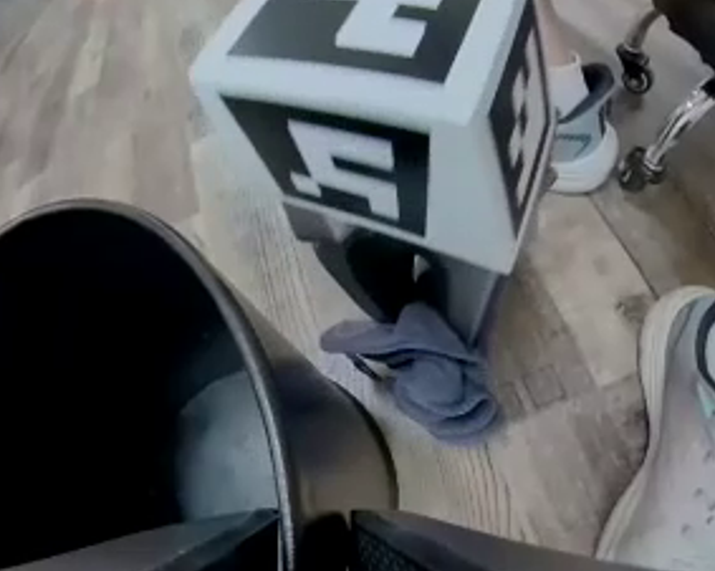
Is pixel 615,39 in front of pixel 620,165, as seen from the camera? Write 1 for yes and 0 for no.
0

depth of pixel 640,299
12.4 inches

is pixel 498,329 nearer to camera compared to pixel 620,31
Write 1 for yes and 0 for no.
1

